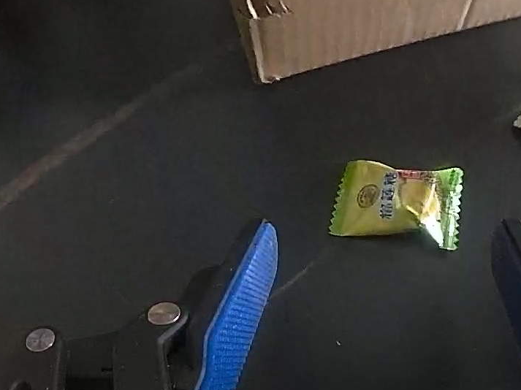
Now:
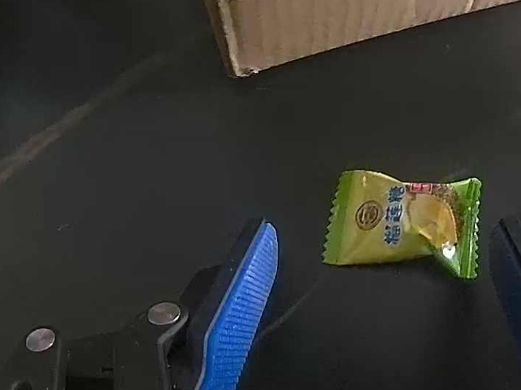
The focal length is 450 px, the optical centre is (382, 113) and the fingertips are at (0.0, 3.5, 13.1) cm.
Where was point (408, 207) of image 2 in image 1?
[400, 189]
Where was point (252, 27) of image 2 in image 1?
[275, 42]
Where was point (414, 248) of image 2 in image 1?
[403, 222]
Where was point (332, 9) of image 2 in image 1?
[342, 27]
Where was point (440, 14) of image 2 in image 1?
[435, 32]
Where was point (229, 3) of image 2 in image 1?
[257, 22]
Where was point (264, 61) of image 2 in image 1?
[285, 70]
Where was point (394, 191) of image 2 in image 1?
[388, 176]
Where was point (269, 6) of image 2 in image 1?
[289, 25]
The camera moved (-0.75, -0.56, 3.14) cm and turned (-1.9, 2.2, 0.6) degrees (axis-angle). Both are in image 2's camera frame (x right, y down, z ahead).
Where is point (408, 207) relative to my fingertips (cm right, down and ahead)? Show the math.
Same point in image 1: (400, 189)
Lens distortion: small
Corrected for the turn = (400, 189) rotated by (1.9, -2.2, -0.6) degrees = (383, 174)
Disparity in y = 174 − 207 = -33 px
Pixels from centre = 174 − 113 = 61 px
Depth = (focal length × move down − pixels from centre × move ahead) ÷ disparity = (450 × (-0.56) − 61 × 3.14) ÷ (-33) = (-252 − 191.54) ÷ (-33) = -443.54 ÷ (-33) = 13.4 cm
Right of the camera = (x − centre x) × depth ÷ focal length = (408 − 382) × 13.4 ÷ 450 = 0.8 cm
Down from the camera = (y − centre y) × depth ÷ focal length = (207 − 113) × 13.4 ÷ 450 = 2.8 cm
Offset = (right, down, depth) − fingertips = (0.8, 2.8, 13.4) − (0.0, 3.5, 13.1) = (0.8, -0.7, 0.3) cm
Between the fingers? maybe
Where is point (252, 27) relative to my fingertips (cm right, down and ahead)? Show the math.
Same point in image 1: (275, 42)
Lens distortion: small
Corrected for the turn = (275, 42) rotated by (1.9, -2.2, -0.6) degrees = (255, 27)
Disparity in x = 255 − 252 = 3 px, too small to triangulate
Depth by eye ≈ 13.9 cm
Right of the camera ≈ -4.2 cm
Down from the camera ≈ -2.8 cm
Offset = (right, down, depth) − fingertips = (-4.2, -2.8, 13.9) − (0.0, 3.5, 13.1) = (-4.2, -6.3, 0.8) cm
Between the fingers? no
